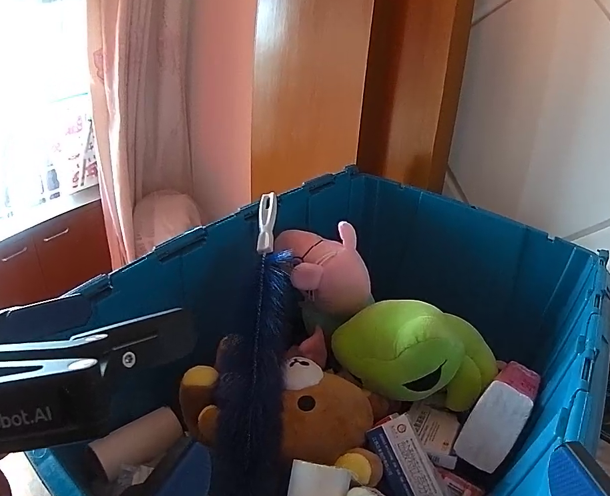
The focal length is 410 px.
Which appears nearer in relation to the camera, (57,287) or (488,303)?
(488,303)

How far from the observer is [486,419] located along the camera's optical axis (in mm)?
327

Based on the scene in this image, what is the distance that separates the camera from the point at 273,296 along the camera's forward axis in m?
0.382

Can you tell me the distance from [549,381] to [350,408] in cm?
19.8

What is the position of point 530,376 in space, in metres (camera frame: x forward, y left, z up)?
(0.378, -0.242, -0.133)

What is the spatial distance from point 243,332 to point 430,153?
0.433 m

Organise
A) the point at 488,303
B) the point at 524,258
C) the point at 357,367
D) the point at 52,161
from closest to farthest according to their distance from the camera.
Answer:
the point at 357,367
the point at 524,258
the point at 488,303
the point at 52,161

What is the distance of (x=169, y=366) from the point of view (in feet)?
1.335

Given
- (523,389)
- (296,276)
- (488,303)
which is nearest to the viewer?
(523,389)

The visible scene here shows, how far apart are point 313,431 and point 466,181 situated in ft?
1.869

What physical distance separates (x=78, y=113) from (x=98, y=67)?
49.0cm

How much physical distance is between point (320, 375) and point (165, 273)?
0.181 m

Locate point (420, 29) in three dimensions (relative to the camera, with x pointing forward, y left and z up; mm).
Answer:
(575, -165, 359)

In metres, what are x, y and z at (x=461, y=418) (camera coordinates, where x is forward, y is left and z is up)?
(0.403, -0.172, -0.188)

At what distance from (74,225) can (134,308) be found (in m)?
1.131

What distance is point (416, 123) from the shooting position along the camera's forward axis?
2.101 ft

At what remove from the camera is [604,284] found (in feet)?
1.144

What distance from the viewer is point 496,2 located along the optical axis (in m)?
0.558

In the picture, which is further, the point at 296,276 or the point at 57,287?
the point at 57,287

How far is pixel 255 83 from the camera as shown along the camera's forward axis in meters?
0.825

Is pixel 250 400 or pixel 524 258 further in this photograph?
pixel 524 258

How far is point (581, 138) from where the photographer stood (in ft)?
1.734

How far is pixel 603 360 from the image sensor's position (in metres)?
0.270
